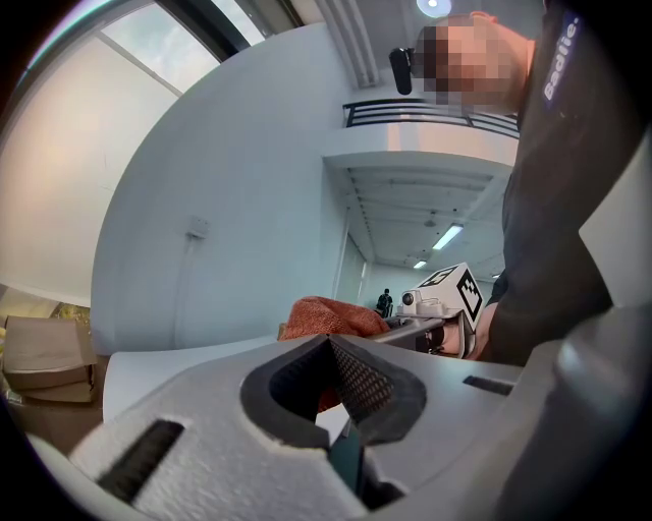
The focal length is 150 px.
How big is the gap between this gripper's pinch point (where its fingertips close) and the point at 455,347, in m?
0.151

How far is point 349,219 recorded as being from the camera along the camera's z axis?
98.45 inches

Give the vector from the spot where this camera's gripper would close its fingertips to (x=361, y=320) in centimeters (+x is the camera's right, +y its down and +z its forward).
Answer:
(2.8, 1.0, 4.3)

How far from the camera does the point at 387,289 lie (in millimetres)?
4351

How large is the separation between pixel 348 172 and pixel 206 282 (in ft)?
6.572

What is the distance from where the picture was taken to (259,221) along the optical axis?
2.811 ft

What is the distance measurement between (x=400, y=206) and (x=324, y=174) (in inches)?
57.65

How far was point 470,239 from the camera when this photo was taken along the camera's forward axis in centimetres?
254.4

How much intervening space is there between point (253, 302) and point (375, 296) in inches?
165.11

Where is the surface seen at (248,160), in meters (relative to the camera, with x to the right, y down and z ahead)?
(-0.432, -0.545, 0.701)

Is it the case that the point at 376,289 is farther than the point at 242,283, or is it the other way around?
the point at 376,289

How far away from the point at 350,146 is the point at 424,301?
5.369 ft

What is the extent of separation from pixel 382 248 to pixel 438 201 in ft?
8.345

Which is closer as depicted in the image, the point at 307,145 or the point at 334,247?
the point at 307,145

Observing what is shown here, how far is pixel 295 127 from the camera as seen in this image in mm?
987

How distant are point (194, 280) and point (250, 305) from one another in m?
0.380

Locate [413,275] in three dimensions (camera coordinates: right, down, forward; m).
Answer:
(2.632, 0.482, 4.343)

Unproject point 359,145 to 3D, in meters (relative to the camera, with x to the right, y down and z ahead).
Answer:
(0.311, -1.118, 1.277)

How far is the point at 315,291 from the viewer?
166.1 centimetres

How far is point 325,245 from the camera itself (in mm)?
1780

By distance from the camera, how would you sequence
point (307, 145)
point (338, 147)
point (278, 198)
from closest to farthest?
point (278, 198), point (307, 145), point (338, 147)

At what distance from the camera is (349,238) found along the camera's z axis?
3.390 m

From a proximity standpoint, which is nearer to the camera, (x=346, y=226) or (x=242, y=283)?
(x=242, y=283)

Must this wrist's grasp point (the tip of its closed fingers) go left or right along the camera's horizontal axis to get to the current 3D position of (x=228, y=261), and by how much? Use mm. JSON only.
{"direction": "left", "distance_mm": 506}

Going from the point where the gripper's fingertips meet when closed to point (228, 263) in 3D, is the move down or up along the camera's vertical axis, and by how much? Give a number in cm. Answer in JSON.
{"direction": "up", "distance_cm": 3.6}

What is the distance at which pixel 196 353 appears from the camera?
0.424 meters

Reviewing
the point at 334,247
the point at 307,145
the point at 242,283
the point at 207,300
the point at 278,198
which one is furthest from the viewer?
the point at 334,247
